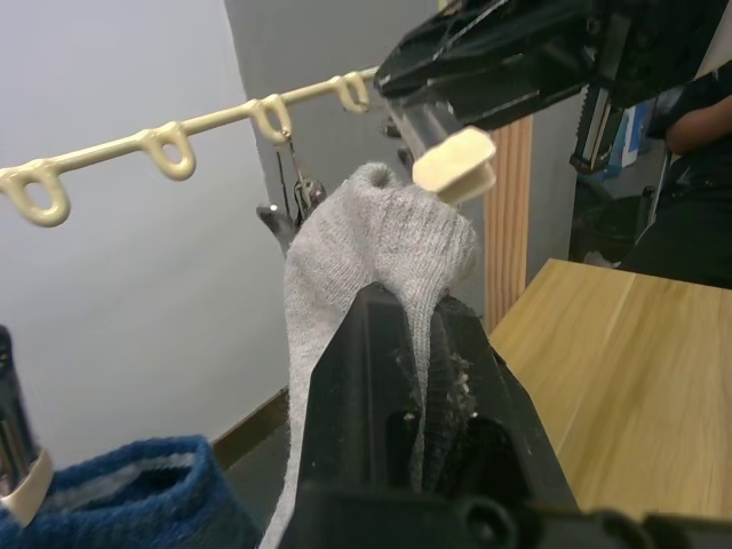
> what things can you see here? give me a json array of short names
["light grey knitted fabric", "blue knitted fabric", "black gripper", "cream rail with loops", "metal clip", "table", "person", "wall"]
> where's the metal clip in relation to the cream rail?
hanging under the rail
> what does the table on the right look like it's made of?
it looks like it's made of light wood or a wood-look laminate.
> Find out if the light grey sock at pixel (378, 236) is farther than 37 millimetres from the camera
yes
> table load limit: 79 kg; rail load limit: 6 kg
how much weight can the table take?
the table can take up to 79 kg.
